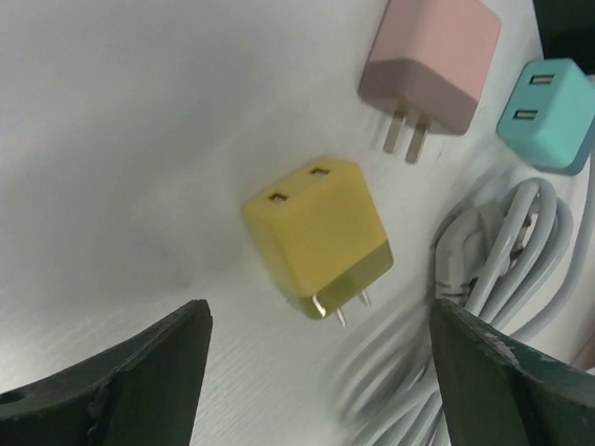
Measuring horizontal pixel position from the image's left edge, is the pink plug seen at [427, 65] nearer to that edge than the teal plug seen at [554, 115]?
Yes

If the camera image were flipped horizontally, on which side of the pink plug seen at [427, 65] would the teal plug seen at [554, 115] appear, right or left?
Left

